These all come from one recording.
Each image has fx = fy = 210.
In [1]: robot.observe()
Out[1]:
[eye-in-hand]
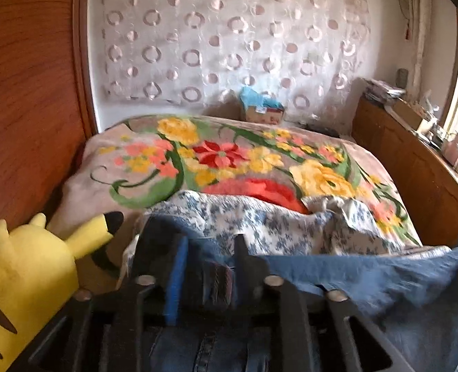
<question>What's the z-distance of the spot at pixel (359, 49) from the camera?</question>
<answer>1.36m</answer>
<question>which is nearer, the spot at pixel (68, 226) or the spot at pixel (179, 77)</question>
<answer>the spot at pixel (68, 226)</answer>
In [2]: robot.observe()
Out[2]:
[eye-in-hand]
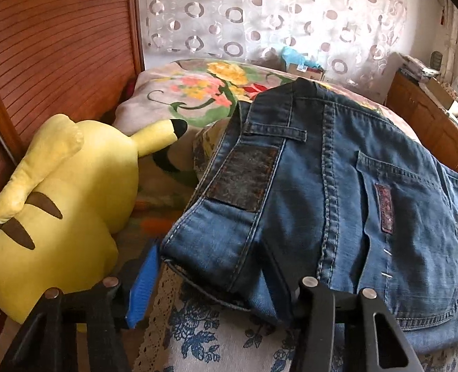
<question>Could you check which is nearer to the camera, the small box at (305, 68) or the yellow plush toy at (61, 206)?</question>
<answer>the yellow plush toy</answer>
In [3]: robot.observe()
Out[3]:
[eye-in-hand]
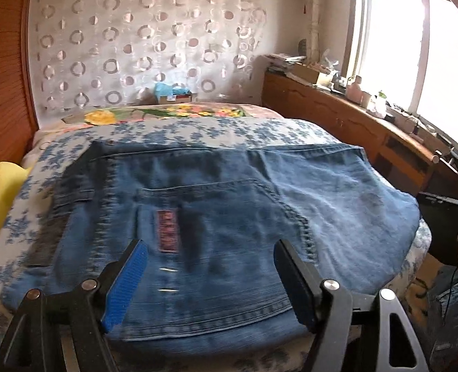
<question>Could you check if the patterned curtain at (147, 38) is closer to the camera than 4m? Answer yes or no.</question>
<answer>yes</answer>
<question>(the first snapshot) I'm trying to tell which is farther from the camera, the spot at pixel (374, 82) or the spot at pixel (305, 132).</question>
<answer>the spot at pixel (374, 82)</answer>
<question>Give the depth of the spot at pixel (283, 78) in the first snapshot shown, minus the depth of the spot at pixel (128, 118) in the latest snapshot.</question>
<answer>0.51m</answer>
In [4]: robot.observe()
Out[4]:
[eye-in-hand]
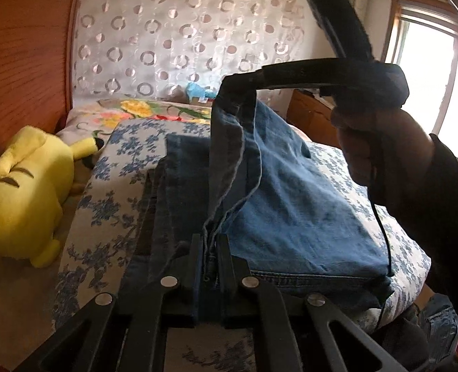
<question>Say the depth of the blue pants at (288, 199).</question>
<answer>0.22m</answer>
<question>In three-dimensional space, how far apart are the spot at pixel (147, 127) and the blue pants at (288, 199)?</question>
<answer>0.34m</answer>
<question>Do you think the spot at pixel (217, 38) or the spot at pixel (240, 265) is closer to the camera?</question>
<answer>the spot at pixel (240, 265)</answer>
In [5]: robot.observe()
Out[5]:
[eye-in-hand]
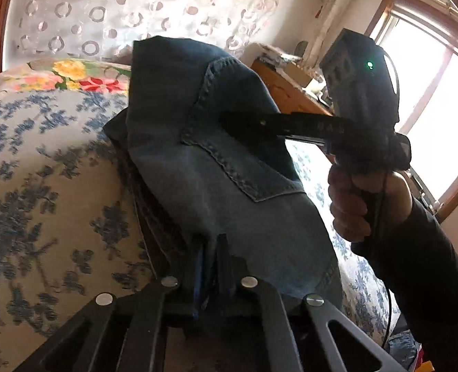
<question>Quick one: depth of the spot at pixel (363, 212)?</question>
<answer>0.17m</answer>
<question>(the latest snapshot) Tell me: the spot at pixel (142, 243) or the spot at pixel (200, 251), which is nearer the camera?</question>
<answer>the spot at pixel (200, 251)</answer>
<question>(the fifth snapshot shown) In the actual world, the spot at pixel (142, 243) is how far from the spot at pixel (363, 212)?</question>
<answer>0.19m</answer>
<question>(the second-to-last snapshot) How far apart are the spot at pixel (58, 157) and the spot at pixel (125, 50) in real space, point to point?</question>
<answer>1.64m</answer>
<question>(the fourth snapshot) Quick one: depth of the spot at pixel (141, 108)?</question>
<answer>1.13m</answer>
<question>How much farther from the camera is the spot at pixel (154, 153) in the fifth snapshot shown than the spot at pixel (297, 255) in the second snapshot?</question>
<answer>0.03m</answer>
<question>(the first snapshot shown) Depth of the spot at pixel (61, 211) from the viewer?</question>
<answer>0.44m</answer>
